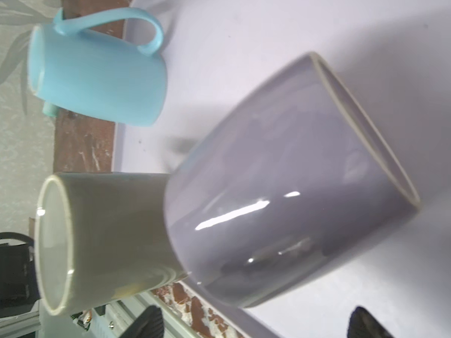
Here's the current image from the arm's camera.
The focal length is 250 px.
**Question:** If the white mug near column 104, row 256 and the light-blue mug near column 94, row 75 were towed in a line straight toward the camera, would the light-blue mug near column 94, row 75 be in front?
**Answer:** no

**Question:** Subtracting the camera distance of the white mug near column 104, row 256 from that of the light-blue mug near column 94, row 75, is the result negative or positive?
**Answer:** positive

